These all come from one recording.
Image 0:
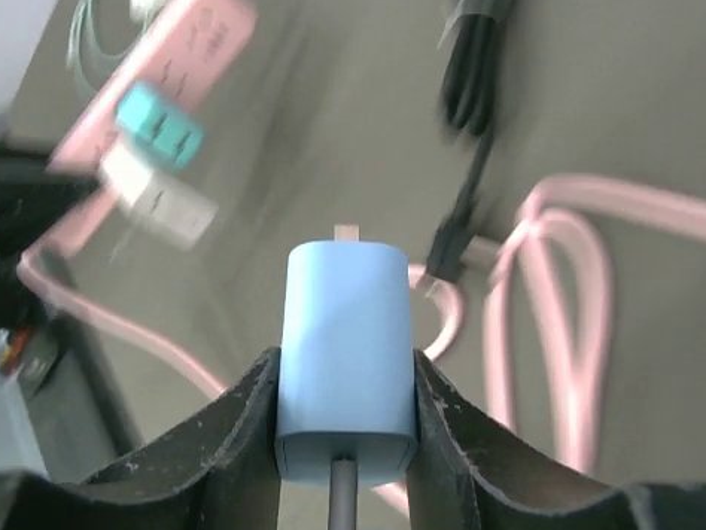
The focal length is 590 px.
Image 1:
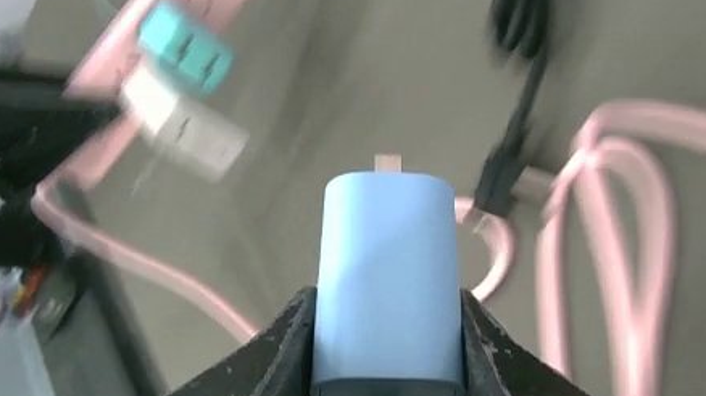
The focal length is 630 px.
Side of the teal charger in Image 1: left.
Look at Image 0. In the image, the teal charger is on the left.
